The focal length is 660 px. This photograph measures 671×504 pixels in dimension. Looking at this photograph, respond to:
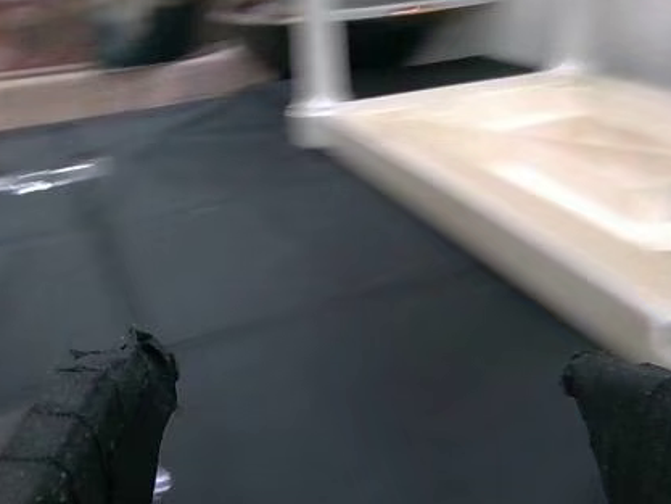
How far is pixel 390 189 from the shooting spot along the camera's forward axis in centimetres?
60.7

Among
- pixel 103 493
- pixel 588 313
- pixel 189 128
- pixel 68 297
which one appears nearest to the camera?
pixel 103 493

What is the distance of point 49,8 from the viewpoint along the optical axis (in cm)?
112.3

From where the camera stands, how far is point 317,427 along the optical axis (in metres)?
0.332

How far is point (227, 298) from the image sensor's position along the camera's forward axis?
0.452m

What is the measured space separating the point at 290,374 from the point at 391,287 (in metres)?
0.113

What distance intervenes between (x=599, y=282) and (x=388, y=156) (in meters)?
0.273

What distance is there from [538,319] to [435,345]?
0.070 metres

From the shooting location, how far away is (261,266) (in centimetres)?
49.0

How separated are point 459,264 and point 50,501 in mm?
430

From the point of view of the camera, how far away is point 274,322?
0.422m

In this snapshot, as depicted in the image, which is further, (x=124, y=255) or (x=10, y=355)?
(x=124, y=255)

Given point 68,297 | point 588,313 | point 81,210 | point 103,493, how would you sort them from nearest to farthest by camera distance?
point 103,493
point 588,313
point 68,297
point 81,210

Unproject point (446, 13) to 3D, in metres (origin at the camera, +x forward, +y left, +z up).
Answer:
(1.025, -0.173, 0.370)

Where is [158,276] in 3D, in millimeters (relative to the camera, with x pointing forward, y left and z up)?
(485, 131, -18)

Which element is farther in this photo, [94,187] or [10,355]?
[94,187]

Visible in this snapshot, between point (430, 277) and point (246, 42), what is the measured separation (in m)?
0.686

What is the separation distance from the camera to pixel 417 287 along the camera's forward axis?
45.2cm

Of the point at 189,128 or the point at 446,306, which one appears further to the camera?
the point at 189,128

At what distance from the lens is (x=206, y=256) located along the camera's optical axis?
0.508 m

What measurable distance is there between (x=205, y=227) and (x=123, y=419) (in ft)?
1.589

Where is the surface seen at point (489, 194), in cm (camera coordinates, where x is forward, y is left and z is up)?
(50.3, -11.8, 4.4)

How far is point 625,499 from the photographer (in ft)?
0.290
